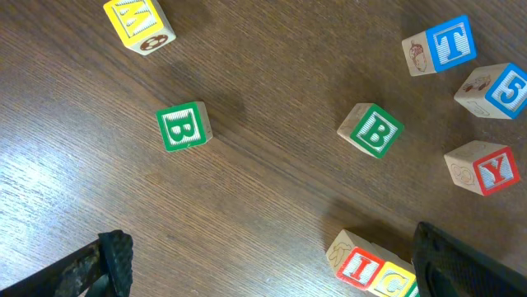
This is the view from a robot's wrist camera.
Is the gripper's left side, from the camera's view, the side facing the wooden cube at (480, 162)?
No.

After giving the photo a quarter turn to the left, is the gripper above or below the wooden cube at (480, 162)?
Below.

